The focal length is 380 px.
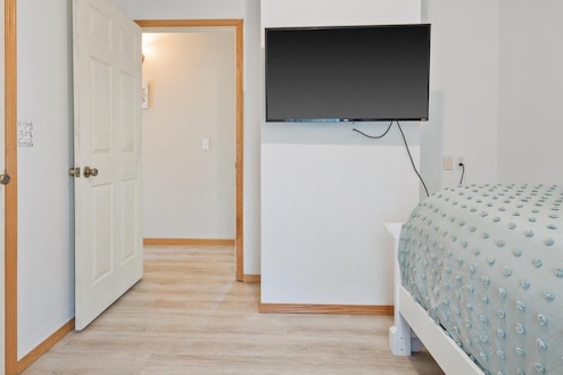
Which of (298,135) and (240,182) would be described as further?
(240,182)

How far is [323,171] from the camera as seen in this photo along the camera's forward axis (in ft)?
8.00

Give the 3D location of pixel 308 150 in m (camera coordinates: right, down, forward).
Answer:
(0.17, -0.24, 2.43)

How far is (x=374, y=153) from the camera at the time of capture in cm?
242

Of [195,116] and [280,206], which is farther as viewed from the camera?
[195,116]

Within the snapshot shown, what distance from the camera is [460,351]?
1.24 m

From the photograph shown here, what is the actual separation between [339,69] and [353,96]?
0.18m

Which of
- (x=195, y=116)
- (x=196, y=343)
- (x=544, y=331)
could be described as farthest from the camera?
(x=195, y=116)

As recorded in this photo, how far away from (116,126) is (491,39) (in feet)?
9.30

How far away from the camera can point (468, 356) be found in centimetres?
121

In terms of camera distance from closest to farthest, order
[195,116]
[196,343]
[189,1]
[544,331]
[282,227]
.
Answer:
[544,331] → [196,343] → [282,227] → [189,1] → [195,116]

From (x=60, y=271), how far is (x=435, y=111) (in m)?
2.78

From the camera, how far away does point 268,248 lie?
2492 millimetres

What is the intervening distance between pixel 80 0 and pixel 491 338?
2.42m

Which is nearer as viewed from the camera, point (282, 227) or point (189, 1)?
point (282, 227)

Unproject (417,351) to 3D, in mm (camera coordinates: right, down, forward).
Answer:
(693, 833, 2013)

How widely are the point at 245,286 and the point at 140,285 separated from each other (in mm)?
804

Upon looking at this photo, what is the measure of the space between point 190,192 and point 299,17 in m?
2.39

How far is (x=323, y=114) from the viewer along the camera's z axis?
7.49 ft

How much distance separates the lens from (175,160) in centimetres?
411

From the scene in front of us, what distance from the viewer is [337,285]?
2.50 metres

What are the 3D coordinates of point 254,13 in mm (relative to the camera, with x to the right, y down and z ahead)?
(-218, -1389, 2956)

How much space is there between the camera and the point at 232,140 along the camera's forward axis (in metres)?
4.07
